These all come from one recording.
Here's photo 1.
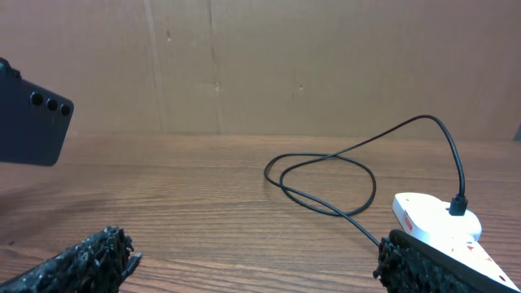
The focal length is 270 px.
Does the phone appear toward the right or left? Left
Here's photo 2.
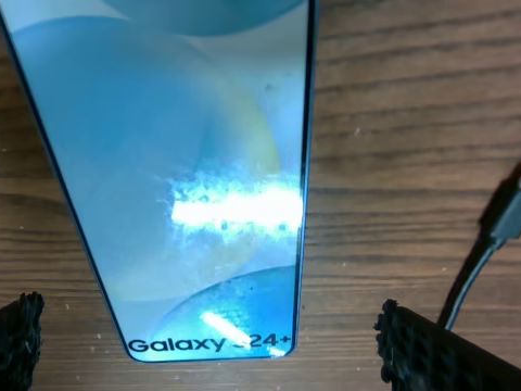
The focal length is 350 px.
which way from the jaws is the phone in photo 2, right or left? Left
